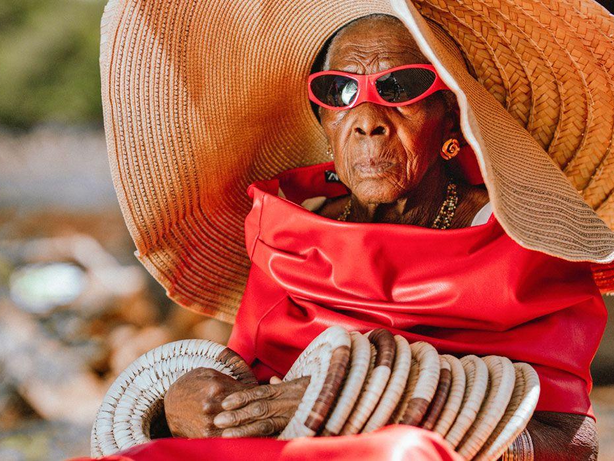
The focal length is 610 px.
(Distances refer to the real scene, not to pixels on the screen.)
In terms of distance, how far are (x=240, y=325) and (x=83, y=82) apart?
1802mm

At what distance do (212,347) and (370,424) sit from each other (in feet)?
1.70

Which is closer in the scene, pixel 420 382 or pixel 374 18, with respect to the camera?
pixel 420 382

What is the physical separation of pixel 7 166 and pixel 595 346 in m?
2.95

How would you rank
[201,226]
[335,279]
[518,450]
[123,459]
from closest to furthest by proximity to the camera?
[123,459], [518,450], [335,279], [201,226]

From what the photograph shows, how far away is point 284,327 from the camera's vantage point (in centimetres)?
153

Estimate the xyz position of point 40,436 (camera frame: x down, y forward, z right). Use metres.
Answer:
(1.03, 3.03, -1.33)

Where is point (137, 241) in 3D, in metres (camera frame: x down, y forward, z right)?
(0.03, 1.67, -0.47)

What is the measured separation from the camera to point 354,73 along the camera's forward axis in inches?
61.6

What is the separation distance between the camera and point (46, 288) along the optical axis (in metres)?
3.23

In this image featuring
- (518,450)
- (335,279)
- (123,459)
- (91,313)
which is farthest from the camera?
(91,313)

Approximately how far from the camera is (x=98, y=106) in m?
3.03

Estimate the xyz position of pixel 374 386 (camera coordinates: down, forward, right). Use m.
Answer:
(0.27, 1.04, 0.12)

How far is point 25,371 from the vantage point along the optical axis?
311 centimetres

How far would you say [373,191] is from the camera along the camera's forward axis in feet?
5.08

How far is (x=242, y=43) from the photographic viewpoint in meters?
1.65

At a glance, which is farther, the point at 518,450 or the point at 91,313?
the point at 91,313

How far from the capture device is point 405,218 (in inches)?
65.4

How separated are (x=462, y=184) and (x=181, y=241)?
0.83m

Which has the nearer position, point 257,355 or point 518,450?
point 518,450

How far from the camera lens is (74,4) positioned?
9.39ft

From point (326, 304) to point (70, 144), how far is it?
2.20m

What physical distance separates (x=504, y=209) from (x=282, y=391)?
1.79ft
